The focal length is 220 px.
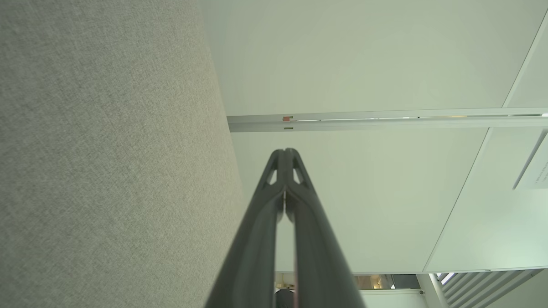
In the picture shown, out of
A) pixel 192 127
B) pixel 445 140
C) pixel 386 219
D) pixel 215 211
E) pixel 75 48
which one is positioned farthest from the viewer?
pixel 386 219

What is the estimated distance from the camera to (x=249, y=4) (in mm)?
592

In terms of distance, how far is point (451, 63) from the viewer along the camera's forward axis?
62.5 centimetres

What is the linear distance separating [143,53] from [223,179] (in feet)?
0.928

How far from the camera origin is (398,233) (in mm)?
1089

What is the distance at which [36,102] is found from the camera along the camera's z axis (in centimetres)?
12.3

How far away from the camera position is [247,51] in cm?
66.5

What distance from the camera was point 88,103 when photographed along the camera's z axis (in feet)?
0.509

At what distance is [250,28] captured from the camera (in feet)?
2.060

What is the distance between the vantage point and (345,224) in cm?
107.8

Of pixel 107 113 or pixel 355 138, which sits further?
pixel 355 138

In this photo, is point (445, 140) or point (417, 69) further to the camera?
point (445, 140)

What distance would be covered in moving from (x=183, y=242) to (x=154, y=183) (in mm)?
100

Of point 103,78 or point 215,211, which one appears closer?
point 103,78

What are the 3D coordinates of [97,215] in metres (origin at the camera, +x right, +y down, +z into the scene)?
(-0.134, 0.047, 0.168)

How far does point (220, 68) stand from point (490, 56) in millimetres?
812

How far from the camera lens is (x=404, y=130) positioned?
768mm

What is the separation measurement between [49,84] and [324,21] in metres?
0.640

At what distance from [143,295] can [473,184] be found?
1126 millimetres

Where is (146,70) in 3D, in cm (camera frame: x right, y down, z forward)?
(-12.4, -8.1, 21.1)

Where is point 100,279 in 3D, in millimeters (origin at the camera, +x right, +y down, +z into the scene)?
(-135, 98, 173)

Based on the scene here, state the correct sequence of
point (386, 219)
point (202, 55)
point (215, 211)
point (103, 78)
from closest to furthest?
point (103, 78)
point (202, 55)
point (215, 211)
point (386, 219)

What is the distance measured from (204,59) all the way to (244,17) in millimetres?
350
